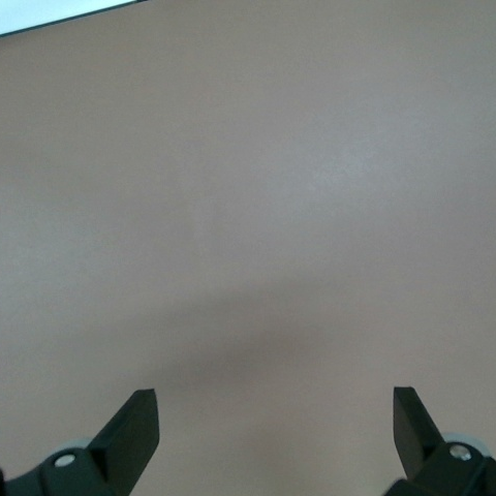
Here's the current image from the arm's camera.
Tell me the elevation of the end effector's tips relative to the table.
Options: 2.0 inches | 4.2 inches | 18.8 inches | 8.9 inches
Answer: 18.8 inches
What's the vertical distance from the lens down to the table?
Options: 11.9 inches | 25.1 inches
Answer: 25.1 inches
